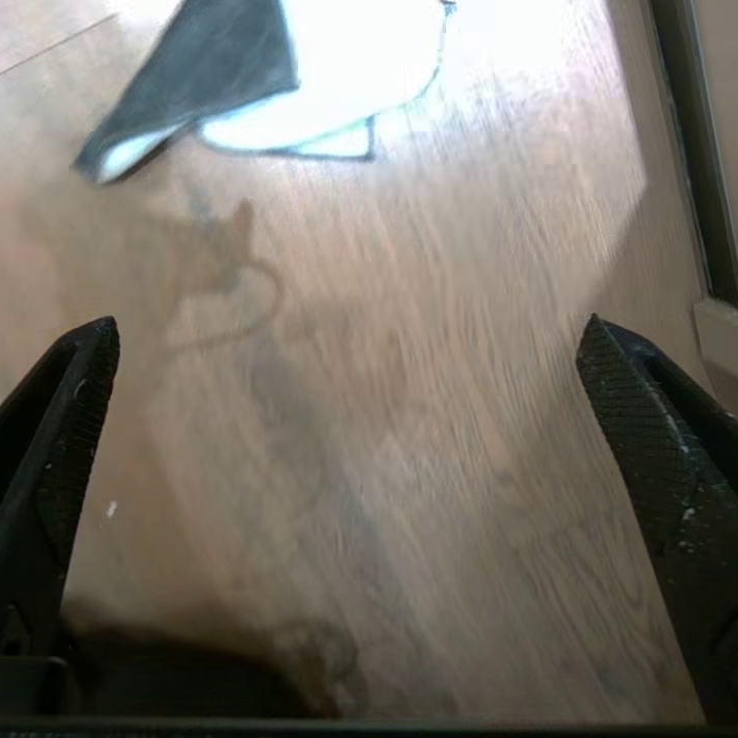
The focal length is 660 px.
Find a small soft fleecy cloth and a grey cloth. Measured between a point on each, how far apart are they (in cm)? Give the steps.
Small soft fleecy cloth: at (360, 54), depth ≈ 51.3 cm
Grey cloth: at (218, 65), depth ≈ 50.3 cm
Difference across the image ≈ 11.0 cm
Depth difference = 51.3 - 50.3 = 1.0 cm
Distance = √(difference across the image² + depth difference²) = √(11.0² + 1.0²) = 11.0 cm
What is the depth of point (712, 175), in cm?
50.7
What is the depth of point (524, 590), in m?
0.691
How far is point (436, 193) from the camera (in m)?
0.554
